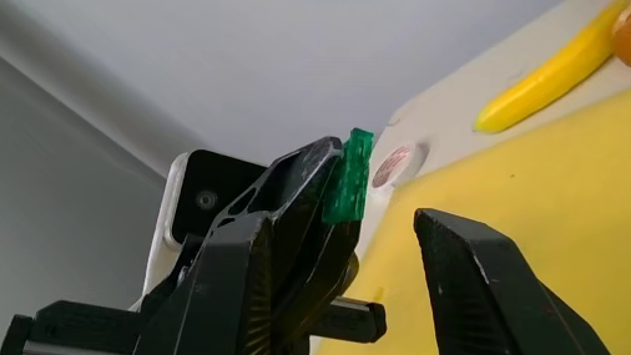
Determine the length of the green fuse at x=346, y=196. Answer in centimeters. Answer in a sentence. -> It's about 1.9 cm long.
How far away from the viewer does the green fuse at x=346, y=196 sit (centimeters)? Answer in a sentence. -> The camera is 10.0 cm from the green fuse at x=346, y=196.
